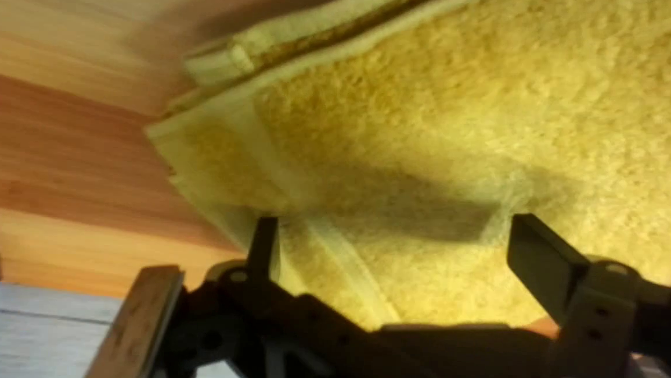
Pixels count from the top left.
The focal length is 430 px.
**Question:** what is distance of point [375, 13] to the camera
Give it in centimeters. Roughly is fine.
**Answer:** 11

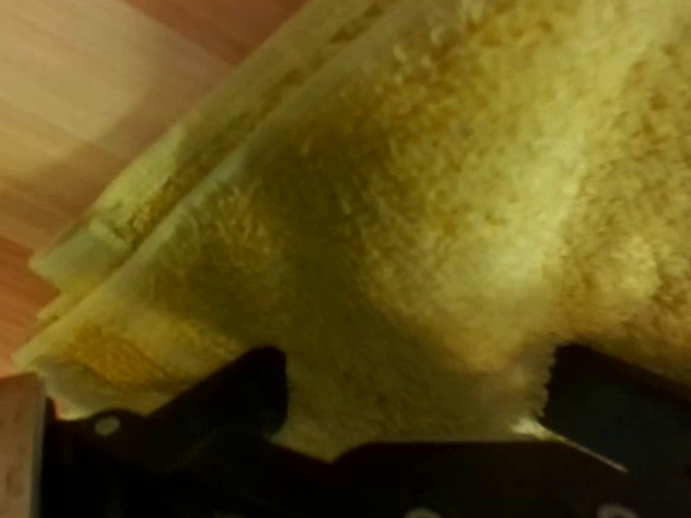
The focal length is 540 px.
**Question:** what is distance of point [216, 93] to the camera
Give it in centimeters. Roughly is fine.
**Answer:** 11

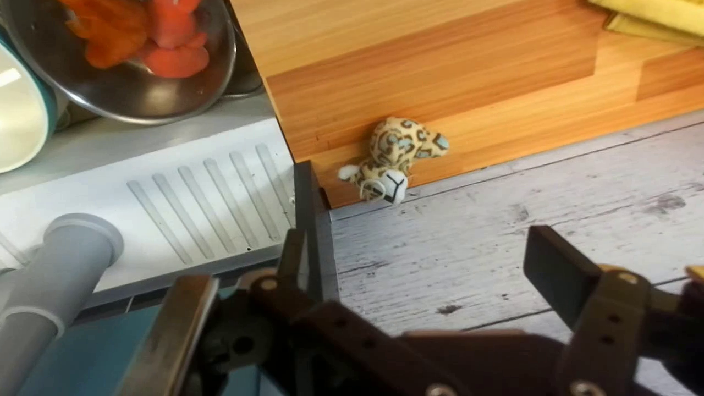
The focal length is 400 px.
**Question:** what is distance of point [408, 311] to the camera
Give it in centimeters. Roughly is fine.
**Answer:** 21

